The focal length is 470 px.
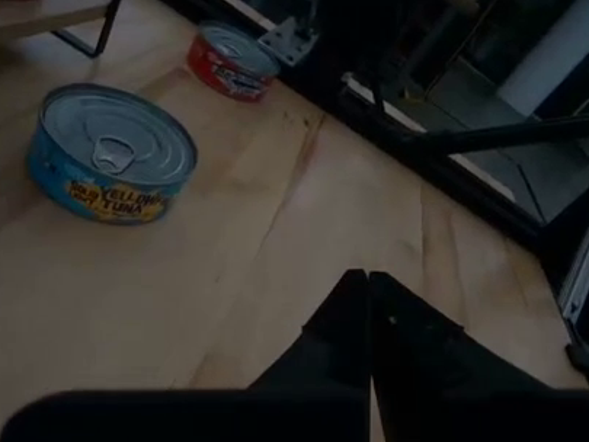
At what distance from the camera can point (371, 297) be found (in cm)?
8.9

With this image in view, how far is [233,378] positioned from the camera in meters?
0.23

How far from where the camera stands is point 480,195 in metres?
0.57

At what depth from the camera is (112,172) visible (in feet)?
0.79

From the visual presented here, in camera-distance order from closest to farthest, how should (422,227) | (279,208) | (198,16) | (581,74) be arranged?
1. (279,208)
2. (422,227)
3. (198,16)
4. (581,74)

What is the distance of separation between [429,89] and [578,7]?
1.66m

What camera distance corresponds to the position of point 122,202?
9.68 inches

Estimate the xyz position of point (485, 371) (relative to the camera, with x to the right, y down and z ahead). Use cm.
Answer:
(2.5, 2.0, 6.1)

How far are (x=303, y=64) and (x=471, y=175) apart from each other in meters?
0.27

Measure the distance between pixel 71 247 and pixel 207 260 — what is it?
7.1cm

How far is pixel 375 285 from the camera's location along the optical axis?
96mm

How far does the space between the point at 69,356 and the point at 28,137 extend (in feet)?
0.45

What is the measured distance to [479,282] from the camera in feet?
1.45

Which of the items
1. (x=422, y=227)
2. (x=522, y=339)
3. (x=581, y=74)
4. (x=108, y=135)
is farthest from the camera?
(x=581, y=74)

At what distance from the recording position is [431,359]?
0.211 ft

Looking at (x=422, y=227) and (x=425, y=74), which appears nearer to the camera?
(x=422, y=227)

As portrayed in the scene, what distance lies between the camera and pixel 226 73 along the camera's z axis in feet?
1.40

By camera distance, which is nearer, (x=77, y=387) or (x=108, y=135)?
(x=77, y=387)

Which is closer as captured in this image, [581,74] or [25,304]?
[25,304]

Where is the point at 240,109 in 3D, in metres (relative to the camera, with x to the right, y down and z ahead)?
(-0.048, -0.102, 0.434)

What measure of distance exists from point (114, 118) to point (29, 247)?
87 millimetres

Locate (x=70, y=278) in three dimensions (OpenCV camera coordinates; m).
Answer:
(-0.101, 0.026, 0.222)

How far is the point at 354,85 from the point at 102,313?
450mm
